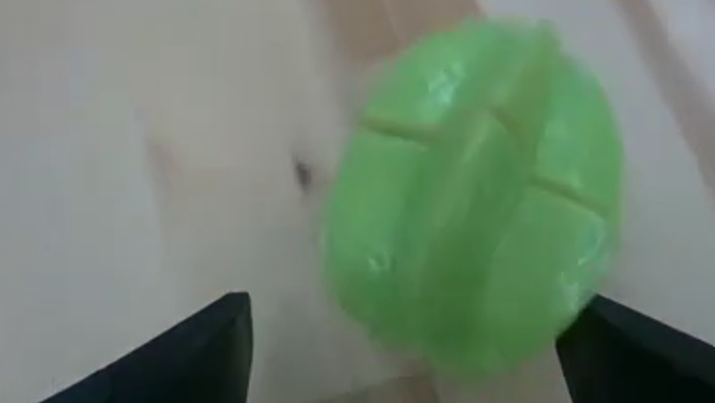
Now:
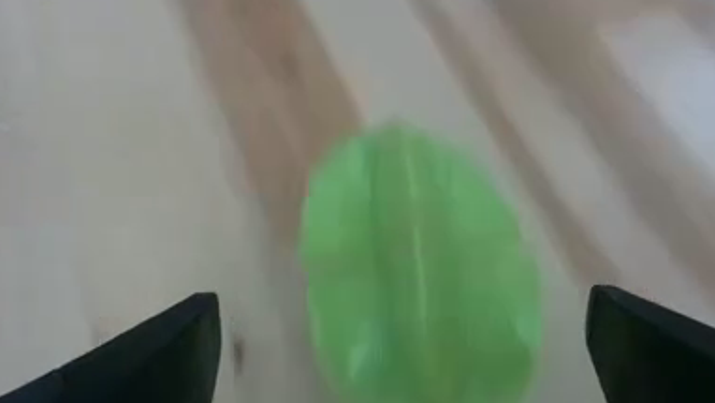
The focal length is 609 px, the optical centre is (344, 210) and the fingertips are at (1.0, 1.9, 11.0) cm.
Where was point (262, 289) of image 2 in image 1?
[330, 113]
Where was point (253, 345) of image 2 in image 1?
[319, 169]
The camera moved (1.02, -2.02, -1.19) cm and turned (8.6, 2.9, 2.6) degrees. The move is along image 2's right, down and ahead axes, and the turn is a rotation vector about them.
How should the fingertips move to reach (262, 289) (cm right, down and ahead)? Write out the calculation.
In image 1: (330, 113)
Lens distortion: small
Without the rotation = (330, 113) rotated by (-8.6, -2.9, -2.6) degrees = (297, 206)
Disparity in y = 206 - 289 = -83 px
Pixels from centre = 206 - 210 = -4 px
Depth = (focal length × move down - pixels from centre × move ahead) / disparity = (609 × (-2.02) - (-4) × (-1.19)) / (-83) = (-1230.18 - 4.76) / (-83) = -1234.94 / (-83) = 14.9 cm
Right of the camera = (x - centre x) × depth / focal length = (262 - 344) × 14.9 / 609 = -2.0 cm
Down from the camera = (y - centre y) × depth / focal length = (289 - 210) × 14.9 / 609 = 1.9 cm
Offset = (right, down, depth) - fingertips = (-2.0, 1.9, 14.9) - (1.0, 1.9, 11.0) = (-3.0, 0.0, 3.9) cm
Would the fingertips close on that exact spot? no
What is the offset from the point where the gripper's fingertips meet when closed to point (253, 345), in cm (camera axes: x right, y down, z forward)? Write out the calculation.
In image 1: (319, 169)
Lens distortion: small
Without the rotation = (319, 169) rotated by (-8.6, -2.9, -2.6) degrees = (288, 262)
Disparity in y = 262 - 345 = -83 px
Pixels from centre = 262 - 210 = 52 px
Depth = (focal length × move down - pixels from centre × move ahead) / disparity = (609 × (-2.02) - 52 × (-1.19)) / (-83) = (-1230.18 - (-61.88)) / (-83) = -1168.3 / (-83) = 14.1 cm
Right of the camera = (x - centre x) × depth / focal length = (253 - 344) × 14.1 / 609 = -2.1 cm
Down from the camera = (y - centre y) × depth / focal length = (345 - 210) × 14.1 / 609 = 3.1 cm
Offset = (right, down, depth) - fingertips = (-2.1, 3.1, 14.1) - (1.0, 1.9, 11.0) = (-3.1, 1.2, 3.1) cm
Would the fingertips close on that exact spot? no
